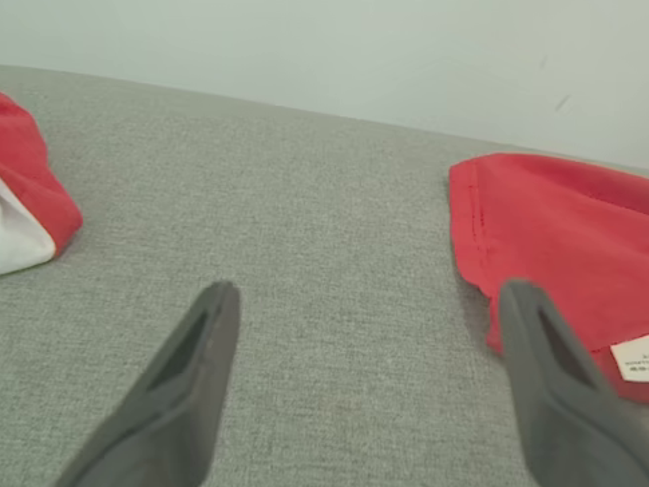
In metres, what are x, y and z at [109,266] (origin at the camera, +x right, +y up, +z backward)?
(-0.092, -0.010, -0.283)

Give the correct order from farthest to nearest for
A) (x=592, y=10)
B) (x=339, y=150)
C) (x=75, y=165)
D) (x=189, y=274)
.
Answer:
(x=592, y=10) → (x=339, y=150) → (x=75, y=165) → (x=189, y=274)

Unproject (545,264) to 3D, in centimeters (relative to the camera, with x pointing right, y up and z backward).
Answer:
(10.5, -1.0, -30.2)

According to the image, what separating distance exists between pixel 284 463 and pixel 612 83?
1.914ft

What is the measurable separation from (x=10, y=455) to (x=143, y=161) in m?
0.194

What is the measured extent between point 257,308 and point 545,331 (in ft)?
0.618

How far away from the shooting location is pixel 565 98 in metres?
0.661

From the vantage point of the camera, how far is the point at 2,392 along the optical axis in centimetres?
22.5

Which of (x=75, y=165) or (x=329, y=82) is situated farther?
(x=329, y=82)

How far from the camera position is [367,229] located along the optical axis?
33.4 centimetres

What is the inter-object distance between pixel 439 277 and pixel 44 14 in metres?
0.500

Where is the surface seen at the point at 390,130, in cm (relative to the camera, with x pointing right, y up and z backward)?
(4.8, 8.2, -47.5)

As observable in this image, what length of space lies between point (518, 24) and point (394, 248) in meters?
0.402

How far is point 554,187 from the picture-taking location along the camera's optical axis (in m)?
0.358

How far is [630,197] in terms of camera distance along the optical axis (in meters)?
0.346

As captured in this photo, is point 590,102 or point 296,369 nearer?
point 296,369

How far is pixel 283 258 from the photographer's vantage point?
0.994 ft

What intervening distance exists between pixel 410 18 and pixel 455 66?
2.56 inches

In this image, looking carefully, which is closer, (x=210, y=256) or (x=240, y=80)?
(x=210, y=256)

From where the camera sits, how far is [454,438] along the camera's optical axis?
0.232 meters

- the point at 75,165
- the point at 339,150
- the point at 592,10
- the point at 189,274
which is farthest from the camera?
the point at 592,10

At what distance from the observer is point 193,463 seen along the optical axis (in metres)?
0.086

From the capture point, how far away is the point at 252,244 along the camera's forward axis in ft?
1.012
